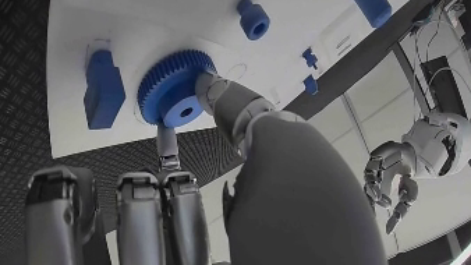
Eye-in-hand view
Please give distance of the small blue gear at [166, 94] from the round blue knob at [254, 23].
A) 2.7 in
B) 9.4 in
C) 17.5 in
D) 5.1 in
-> A)
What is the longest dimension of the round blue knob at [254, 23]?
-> 0.7 in
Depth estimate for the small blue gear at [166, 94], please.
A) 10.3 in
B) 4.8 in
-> B)
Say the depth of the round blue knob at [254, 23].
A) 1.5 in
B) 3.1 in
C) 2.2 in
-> B)
